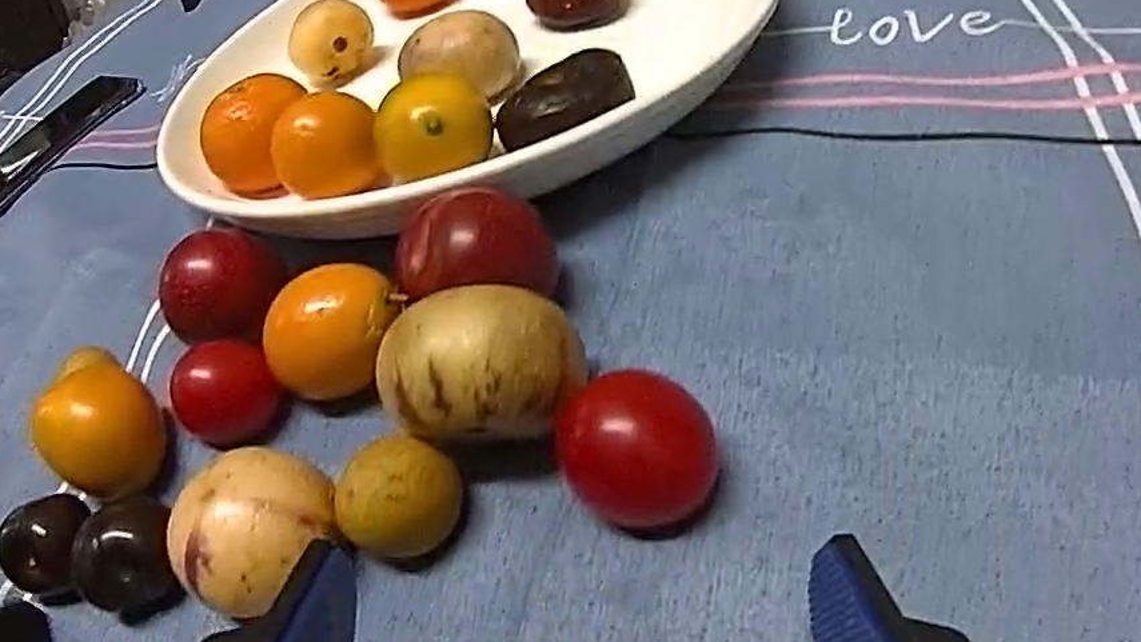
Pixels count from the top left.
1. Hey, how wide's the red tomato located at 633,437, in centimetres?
3.3
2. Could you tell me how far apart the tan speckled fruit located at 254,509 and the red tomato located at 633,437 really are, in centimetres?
7.9
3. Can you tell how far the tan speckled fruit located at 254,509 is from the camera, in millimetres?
156
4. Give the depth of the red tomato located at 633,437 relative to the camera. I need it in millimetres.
153
